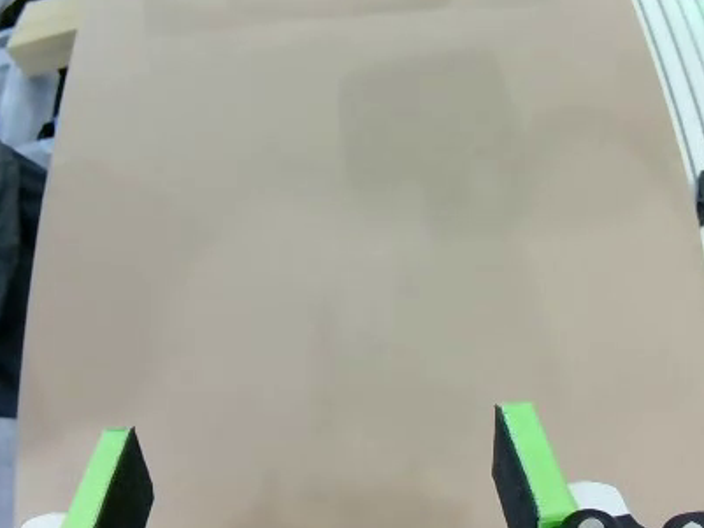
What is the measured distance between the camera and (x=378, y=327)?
49.8cm

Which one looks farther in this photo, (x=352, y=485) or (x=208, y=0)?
(x=208, y=0)

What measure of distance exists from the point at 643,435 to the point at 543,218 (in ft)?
0.637

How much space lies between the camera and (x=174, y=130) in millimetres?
576

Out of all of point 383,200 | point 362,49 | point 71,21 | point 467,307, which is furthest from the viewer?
point 71,21

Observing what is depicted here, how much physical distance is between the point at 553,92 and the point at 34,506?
59.0cm

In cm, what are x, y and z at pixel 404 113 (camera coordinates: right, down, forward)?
(4.8, -13.4, 55.7)

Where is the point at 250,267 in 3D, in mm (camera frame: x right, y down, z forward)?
(-84, 3, 525)

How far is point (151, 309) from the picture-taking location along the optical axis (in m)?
0.522

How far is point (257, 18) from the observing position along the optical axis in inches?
24.04

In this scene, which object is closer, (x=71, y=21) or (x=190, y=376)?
(x=190, y=376)

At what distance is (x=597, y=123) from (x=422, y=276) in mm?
215

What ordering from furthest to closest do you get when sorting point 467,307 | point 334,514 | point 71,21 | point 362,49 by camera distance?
point 71,21, point 362,49, point 467,307, point 334,514

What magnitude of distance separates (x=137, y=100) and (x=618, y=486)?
554 millimetres

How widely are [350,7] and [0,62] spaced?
1641mm

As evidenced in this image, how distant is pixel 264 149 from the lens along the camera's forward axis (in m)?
0.559

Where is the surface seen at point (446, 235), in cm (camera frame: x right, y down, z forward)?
(7.7, -2.3, 51.6)

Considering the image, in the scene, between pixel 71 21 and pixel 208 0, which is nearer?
pixel 208 0

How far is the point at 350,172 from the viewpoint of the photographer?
0.543 m

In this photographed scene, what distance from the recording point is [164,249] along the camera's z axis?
53.8 cm

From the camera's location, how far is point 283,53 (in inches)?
23.29

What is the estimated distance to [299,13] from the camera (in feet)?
1.990

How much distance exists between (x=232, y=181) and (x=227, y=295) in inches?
4.11
